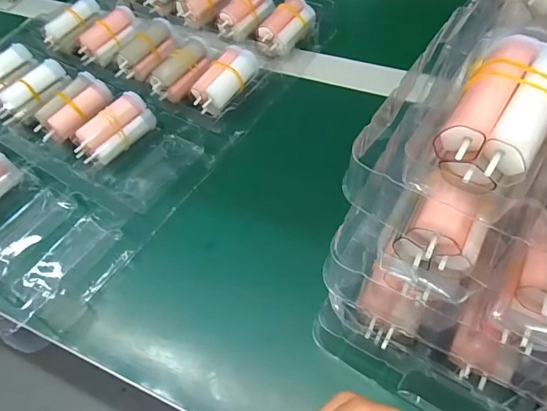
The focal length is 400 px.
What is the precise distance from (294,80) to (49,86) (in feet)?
0.740

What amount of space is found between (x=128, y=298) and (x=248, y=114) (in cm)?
18.6

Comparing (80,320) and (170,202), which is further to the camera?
(170,202)

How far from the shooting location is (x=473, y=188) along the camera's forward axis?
0.173 m

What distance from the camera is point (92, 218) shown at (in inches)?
12.16

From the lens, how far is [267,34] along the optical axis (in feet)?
1.247

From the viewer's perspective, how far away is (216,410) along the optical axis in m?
0.234

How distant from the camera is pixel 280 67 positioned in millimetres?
382

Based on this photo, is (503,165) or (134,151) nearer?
(503,165)

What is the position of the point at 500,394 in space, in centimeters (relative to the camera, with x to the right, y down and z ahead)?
(11.8, 9.8, 20.9)

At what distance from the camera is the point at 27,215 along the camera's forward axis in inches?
12.61

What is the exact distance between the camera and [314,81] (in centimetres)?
38.5

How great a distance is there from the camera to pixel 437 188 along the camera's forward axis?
6.92 inches

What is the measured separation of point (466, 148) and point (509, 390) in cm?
13.5

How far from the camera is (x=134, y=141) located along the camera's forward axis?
34.4 centimetres

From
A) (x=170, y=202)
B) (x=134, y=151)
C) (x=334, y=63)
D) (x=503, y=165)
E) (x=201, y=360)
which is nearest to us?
(x=503, y=165)

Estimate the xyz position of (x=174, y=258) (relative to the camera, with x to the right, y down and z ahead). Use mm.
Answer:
(-71, 38, 291)

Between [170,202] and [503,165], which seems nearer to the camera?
[503,165]

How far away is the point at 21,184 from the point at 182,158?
5.08 inches

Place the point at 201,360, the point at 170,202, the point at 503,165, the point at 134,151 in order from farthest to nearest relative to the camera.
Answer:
the point at 134,151, the point at 170,202, the point at 201,360, the point at 503,165

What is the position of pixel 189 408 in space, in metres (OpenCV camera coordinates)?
(-0.049, 0.119, 0.236)

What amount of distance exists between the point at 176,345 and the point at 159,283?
0.151 ft

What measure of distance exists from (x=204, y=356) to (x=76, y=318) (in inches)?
3.59
